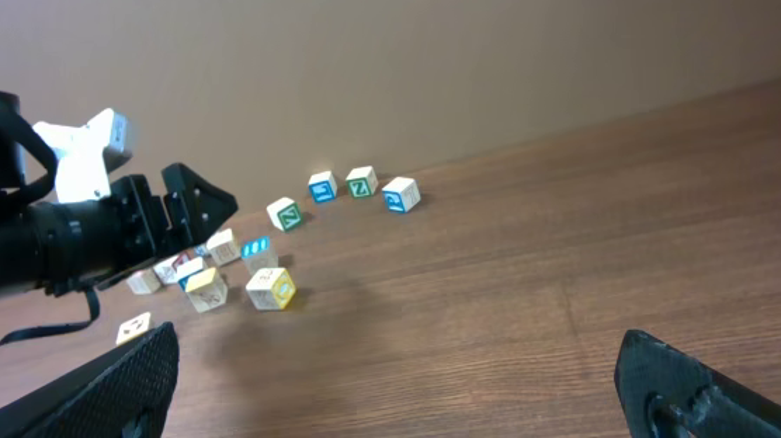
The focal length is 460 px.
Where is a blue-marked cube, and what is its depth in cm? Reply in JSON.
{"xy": [259, 254], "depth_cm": 49.1}
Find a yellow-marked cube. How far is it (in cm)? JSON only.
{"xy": [207, 285], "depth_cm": 45.8}
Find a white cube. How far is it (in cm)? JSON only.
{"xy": [322, 183], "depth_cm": 62.0}
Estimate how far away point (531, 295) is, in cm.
35.8
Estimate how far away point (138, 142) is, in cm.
63.8
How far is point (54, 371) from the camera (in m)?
0.458
